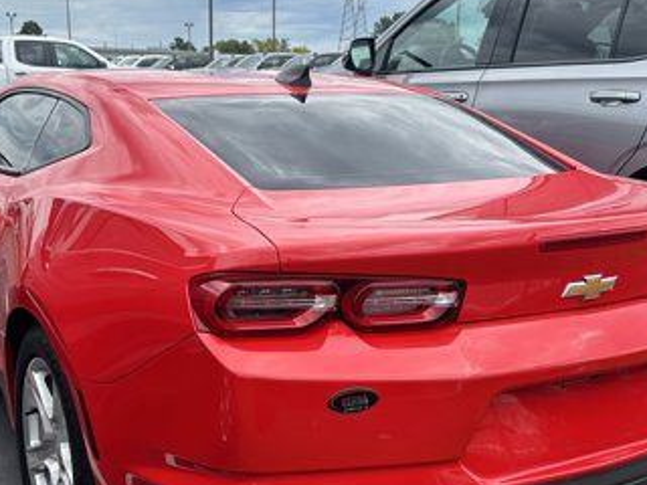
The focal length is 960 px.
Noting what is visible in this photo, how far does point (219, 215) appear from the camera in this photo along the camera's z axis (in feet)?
7.61

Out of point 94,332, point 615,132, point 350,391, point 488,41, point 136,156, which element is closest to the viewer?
point 350,391

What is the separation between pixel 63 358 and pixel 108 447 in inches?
12.5

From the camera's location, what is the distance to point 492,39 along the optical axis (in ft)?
18.5

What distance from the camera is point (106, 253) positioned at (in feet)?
8.08

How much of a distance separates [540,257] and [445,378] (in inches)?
15.8

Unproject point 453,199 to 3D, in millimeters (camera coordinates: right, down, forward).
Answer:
(344, -114, 2568)

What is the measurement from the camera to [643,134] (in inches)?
182

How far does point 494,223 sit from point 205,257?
705 millimetres

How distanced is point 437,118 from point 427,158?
0.48 metres

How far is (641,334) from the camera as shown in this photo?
2384mm

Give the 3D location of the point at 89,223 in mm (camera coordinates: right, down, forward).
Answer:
(-639, -52, 2615)

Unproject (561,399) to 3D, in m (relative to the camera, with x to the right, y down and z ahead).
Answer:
(0.56, 0.37, 2.27)

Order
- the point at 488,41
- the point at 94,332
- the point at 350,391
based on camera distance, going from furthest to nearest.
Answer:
1. the point at 488,41
2. the point at 94,332
3. the point at 350,391

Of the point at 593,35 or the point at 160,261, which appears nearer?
the point at 160,261

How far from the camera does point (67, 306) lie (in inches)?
100.0

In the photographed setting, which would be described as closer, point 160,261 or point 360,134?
point 160,261

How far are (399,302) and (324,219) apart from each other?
0.93ft

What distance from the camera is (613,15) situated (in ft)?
16.4

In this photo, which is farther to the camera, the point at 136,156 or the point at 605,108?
the point at 605,108

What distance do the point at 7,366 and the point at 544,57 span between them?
3439 millimetres

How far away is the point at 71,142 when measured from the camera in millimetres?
3195

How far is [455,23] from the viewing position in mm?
5985
